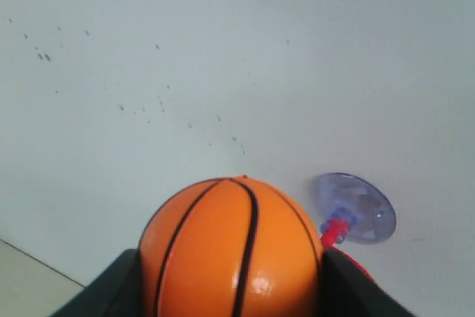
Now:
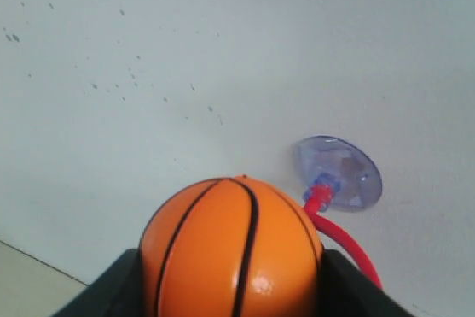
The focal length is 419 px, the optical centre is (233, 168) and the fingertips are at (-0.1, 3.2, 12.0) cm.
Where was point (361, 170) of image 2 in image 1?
[376, 207]
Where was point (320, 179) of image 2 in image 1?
[337, 212]
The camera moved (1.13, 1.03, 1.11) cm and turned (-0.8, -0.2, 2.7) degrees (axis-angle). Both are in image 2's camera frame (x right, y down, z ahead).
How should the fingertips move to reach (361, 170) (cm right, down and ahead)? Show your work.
Same point in image 1: (376, 207)
Lens distortion: small
Without the rotation = (376, 207) rotated by (0.8, 0.2, -2.7) degrees = (379, 194)
Disparity in y = 194 - 170 = 24 px
Pixels from centre = 194 - 168 = 26 px
Depth = (focal length * move down - pixels from centre * move ahead) / disparity = (419 * 1.03 - 26 * 1.11) / 24 = (431.57 - 28.86) / 24 = 402.71 / 24 = 16.8 cm
Right of the camera = (x - centre x) * depth / focal length = (361 - 233) * 16.8 / 419 = 5.1 cm
Down from the camera = (y - centre y) * depth / focal length = (170 - 168) * 16.8 / 419 = 0.1 cm
Offset = (right, down, depth) - fingertips = (5.1, 0.1, 16.8) - (-0.1, 3.2, 12.0) = (5.2, -3.1, 4.8) cm
Between the fingers? no
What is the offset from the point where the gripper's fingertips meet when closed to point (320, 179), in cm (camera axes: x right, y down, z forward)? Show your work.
Same point in image 1: (337, 212)
Lens distortion: small
Without the rotation = (337, 212) rotated by (0.8, 0.2, -2.7) degrees = (340, 201)
Disparity in y = 201 - 179 = 22 px
Pixels from centre = 201 - 168 = 33 px
Depth = (focal length * move down - pixels from centre * move ahead) / disparity = (419 * 1.03 - 33 * 1.11) / 22 = (431.57 - 36.63) / 22 = 394.94 / 22 = 18.0 cm
Right of the camera = (x - centre x) * depth / focal length = (320 - 233) * 18.0 / 419 = 3.7 cm
Down from the camera = (y - centre y) * depth / focal length = (179 - 168) * 18.0 / 419 = 0.5 cm
Offset = (right, down, depth) - fingertips = (3.7, 0.5, 18.0) - (-0.1, 3.2, 12.0) = (3.8, -2.7, 6.0) cm
Between the fingers? no
